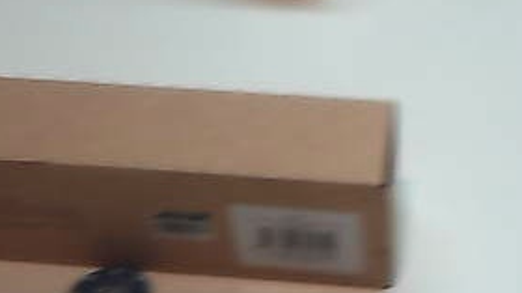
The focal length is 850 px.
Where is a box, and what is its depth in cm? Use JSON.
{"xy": [170, 180], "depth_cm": 37.9}
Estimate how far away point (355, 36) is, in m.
0.577
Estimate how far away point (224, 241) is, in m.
0.400
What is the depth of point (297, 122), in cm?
40.1
